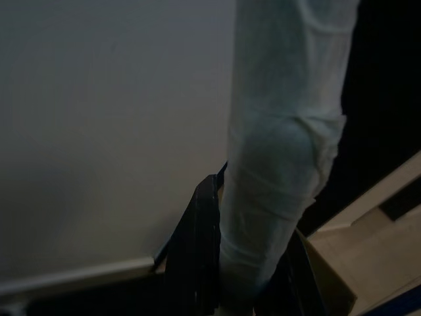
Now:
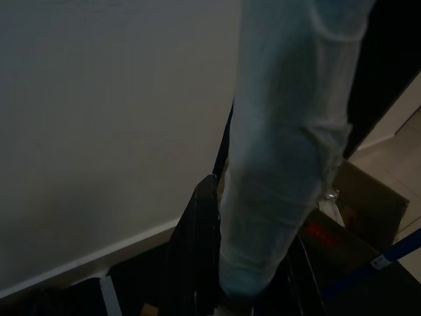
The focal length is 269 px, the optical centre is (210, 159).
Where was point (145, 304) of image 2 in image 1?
out of view
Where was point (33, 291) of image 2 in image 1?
out of view
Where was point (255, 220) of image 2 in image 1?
on the gripper
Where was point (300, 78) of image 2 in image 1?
on the gripper
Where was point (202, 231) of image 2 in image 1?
on the gripper
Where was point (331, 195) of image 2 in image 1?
hidden
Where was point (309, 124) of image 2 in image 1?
on the gripper
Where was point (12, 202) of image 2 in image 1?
out of view
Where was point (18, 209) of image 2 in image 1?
out of view
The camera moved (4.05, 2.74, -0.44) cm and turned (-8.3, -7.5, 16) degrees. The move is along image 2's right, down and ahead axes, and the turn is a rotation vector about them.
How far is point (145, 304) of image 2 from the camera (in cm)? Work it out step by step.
Same point in image 1: out of view, so can't triangulate
Depth ≈ 64.0 cm
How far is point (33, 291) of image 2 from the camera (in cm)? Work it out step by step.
Same point in image 1: out of view, so can't triangulate
Depth ≈ 57.0 cm
